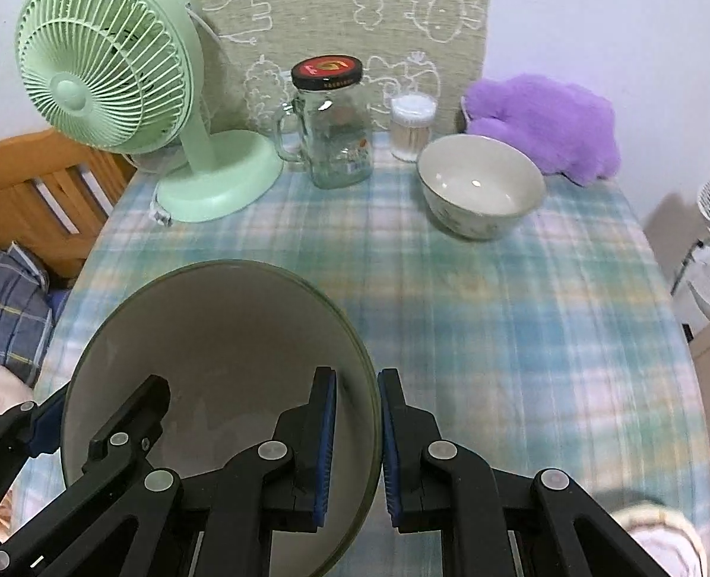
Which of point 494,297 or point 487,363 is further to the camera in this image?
point 494,297

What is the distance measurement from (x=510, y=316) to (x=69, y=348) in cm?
44.9

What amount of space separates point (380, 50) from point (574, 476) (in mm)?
491

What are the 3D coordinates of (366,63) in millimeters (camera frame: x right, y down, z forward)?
(15, -284, 400)

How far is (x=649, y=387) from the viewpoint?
252 millimetres

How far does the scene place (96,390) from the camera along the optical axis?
117 mm

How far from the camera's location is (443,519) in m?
0.065

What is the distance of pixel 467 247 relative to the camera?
0.352m

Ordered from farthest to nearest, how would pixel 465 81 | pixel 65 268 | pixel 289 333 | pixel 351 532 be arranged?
1. pixel 65 268
2. pixel 465 81
3. pixel 289 333
4. pixel 351 532

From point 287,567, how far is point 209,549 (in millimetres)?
64

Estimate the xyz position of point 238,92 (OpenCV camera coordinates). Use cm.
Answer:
(-16.0, -26.9, 43.5)

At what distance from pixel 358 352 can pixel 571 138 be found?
1.358ft

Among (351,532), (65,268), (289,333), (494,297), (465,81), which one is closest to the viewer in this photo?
(351,532)

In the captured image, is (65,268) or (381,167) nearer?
(381,167)

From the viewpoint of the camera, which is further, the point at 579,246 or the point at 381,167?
the point at 381,167

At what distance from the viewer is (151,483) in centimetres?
6.2

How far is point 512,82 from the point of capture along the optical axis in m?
0.373

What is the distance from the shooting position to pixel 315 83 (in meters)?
0.299

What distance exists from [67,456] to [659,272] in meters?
0.529

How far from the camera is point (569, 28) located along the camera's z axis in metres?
0.313

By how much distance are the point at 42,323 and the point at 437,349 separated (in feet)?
2.838

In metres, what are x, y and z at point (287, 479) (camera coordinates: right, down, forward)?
(-0.015, 0.042, 0.073)

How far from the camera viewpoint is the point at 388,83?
0.423 m
